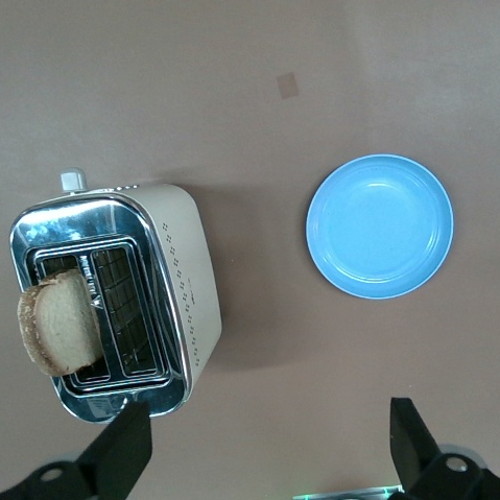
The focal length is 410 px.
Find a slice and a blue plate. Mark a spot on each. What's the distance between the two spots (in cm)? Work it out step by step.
Slice: at (57, 317), depth ≈ 39.0 cm
Blue plate: at (380, 217), depth ≈ 56.0 cm
Difference across the image ≈ 36.5 cm
Depth difference = 56.0 - 39.0 = 17.0 cm
Total distance = sqrt(difference across the image^2 + depth difference^2) = sqrt(36.5^2 + 17.0^2) = 40.3 cm
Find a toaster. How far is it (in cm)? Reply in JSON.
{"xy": [134, 238], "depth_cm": 39.5}
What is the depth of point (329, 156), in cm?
55.0
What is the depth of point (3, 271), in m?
0.60
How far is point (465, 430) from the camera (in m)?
0.64
